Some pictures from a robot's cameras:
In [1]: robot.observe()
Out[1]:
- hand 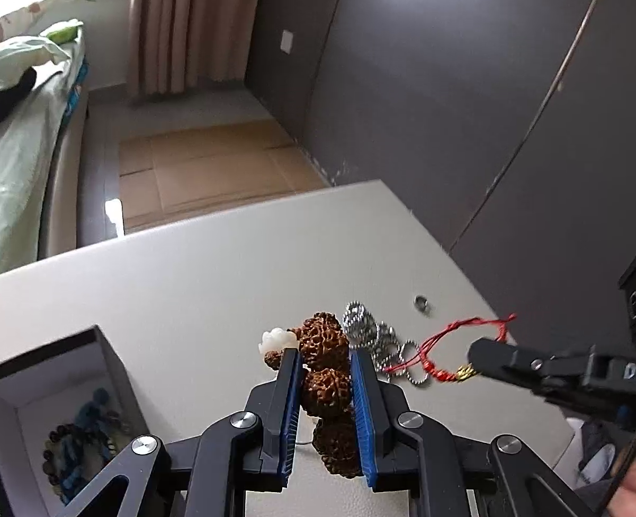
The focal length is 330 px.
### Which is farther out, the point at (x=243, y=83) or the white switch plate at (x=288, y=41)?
The point at (x=243, y=83).

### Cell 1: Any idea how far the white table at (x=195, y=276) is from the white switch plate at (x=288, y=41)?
1196 mm.

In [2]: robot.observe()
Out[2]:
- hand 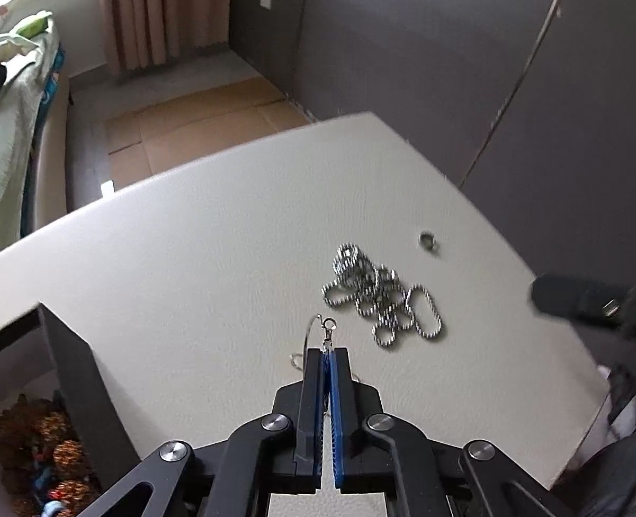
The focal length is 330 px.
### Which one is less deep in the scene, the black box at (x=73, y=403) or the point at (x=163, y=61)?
The black box at (x=73, y=403).

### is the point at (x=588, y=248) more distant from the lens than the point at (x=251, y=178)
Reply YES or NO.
YES.

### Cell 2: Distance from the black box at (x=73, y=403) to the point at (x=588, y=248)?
668 mm.

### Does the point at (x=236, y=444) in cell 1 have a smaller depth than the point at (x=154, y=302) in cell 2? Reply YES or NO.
YES.

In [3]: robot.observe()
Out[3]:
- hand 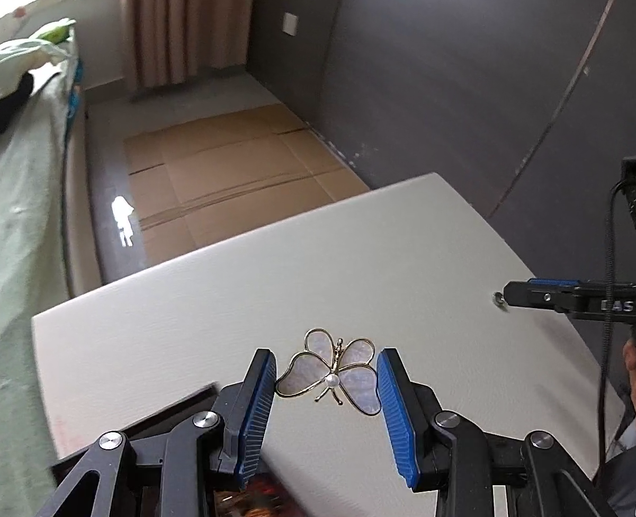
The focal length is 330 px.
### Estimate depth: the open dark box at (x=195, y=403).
131 mm.

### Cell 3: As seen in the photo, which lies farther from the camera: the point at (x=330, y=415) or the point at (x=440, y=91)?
The point at (x=440, y=91).

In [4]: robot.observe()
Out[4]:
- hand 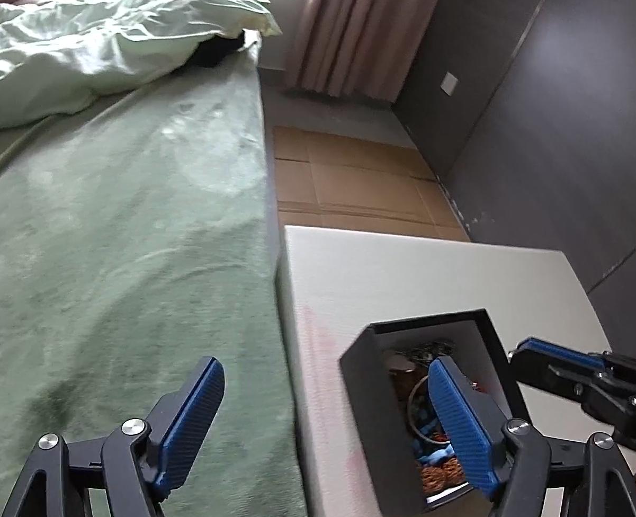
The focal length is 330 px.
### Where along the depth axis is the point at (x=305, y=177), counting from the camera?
1070 mm.

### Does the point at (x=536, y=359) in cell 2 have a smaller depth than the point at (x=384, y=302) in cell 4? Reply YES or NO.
YES.

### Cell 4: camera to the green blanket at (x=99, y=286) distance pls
205 mm.

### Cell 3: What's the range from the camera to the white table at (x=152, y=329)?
198 mm.

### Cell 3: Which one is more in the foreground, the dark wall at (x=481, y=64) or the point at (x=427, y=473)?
The point at (x=427, y=473).

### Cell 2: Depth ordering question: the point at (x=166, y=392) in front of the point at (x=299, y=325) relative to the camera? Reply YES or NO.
YES.

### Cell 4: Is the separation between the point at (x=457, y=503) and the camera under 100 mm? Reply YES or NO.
NO.

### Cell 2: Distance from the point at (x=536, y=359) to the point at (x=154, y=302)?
259 mm.

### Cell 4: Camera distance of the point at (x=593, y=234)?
600 mm.

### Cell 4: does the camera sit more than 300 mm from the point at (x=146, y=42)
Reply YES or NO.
YES.

